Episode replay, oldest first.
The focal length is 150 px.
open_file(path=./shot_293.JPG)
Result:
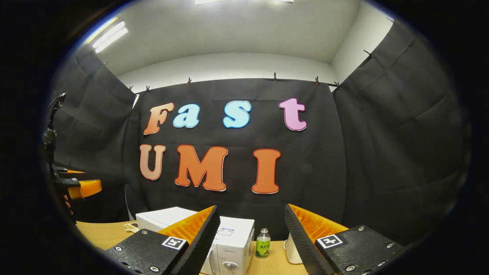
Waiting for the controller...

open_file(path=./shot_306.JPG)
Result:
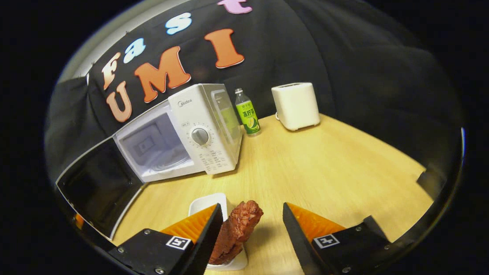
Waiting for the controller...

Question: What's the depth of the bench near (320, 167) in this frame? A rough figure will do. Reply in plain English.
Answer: 10 inches or so.

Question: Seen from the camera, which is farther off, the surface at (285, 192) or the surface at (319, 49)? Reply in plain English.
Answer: The surface at (319, 49) sits farther back.

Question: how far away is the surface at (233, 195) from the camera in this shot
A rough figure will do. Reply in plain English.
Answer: Estimated at 10 inches.

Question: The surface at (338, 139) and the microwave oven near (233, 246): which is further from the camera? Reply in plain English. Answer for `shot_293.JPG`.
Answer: The surface at (338, 139), by depth.

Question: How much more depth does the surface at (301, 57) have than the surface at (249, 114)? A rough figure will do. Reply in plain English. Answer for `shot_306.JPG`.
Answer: The gap is 4 inches.

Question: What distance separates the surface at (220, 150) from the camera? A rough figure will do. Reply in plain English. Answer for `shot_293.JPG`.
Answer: About 32 inches from the camera.

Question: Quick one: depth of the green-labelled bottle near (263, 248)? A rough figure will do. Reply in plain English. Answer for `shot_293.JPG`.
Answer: Maybe 16 inches.

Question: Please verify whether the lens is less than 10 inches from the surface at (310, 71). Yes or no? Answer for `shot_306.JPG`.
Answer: no

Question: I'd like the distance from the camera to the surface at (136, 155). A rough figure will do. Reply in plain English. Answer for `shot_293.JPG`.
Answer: About 33 inches from the camera.

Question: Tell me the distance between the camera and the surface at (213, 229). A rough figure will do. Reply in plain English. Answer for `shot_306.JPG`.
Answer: Looks like 4 inches.

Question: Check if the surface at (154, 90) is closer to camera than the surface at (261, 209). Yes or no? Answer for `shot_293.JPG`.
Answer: no

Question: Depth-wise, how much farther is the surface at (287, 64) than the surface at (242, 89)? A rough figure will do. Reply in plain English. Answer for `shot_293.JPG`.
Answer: The surface at (287, 64) sits 29 inches further back.

